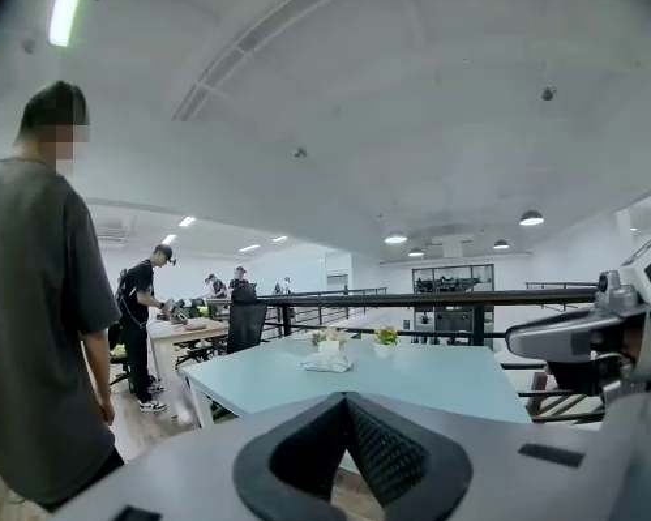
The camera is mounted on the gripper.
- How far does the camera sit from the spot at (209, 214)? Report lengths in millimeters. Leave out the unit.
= 2562
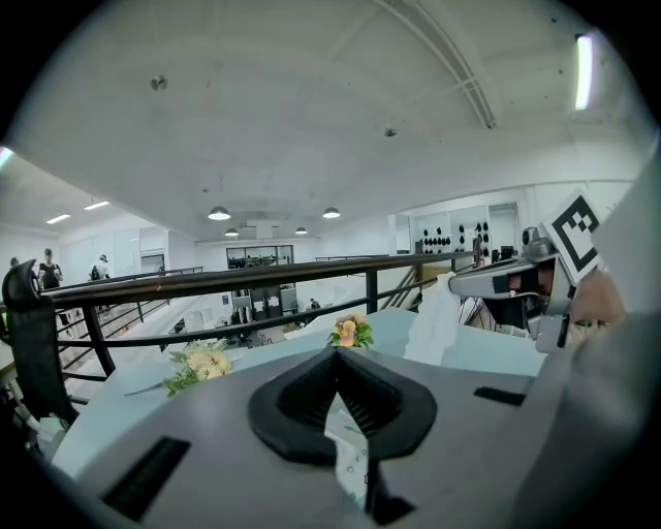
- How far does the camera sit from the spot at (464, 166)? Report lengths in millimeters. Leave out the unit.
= 2295
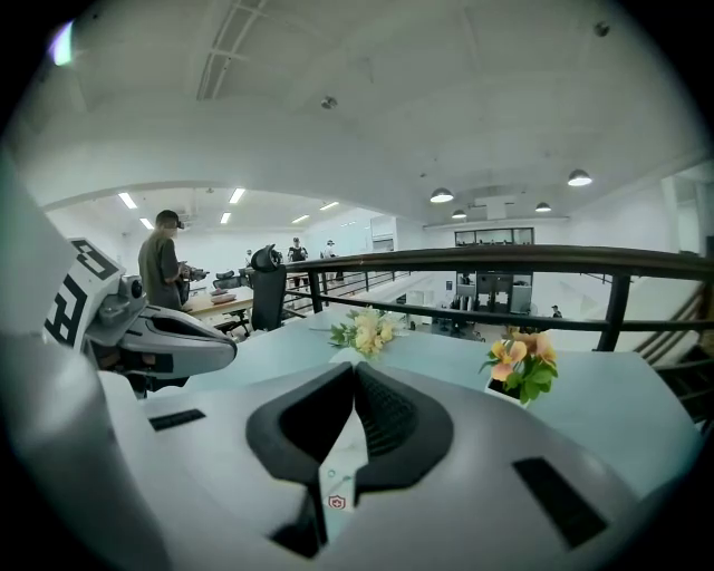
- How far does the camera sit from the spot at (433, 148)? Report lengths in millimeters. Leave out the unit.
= 2896
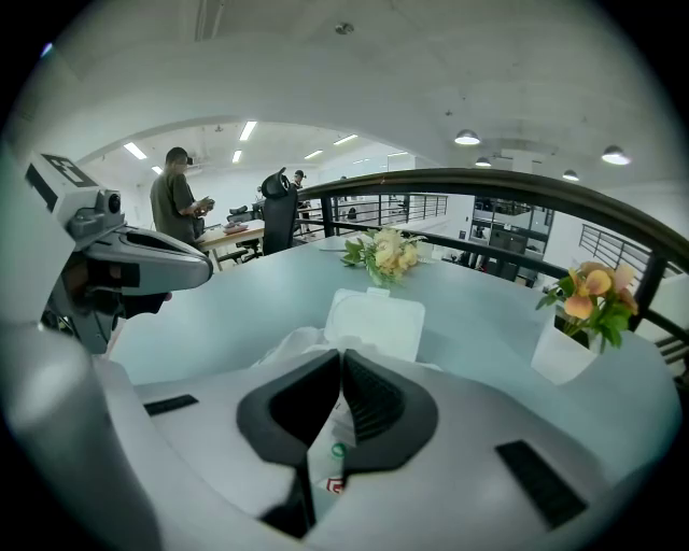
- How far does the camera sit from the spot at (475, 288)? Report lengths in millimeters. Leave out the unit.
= 281
